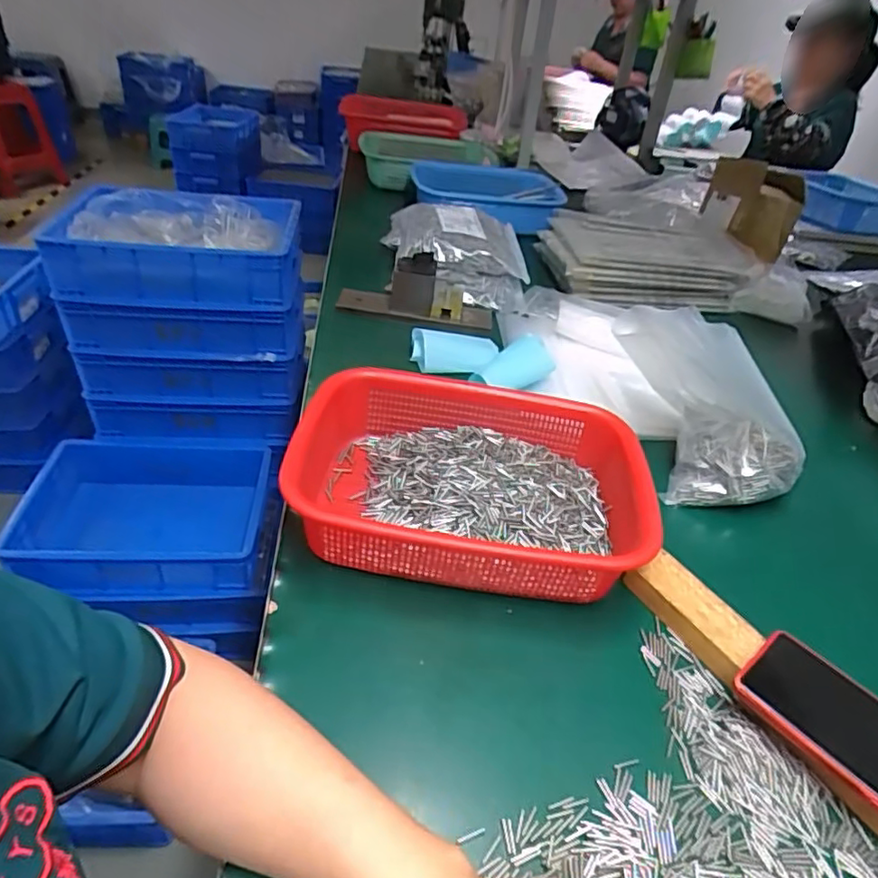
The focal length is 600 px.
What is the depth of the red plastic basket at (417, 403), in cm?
51.5
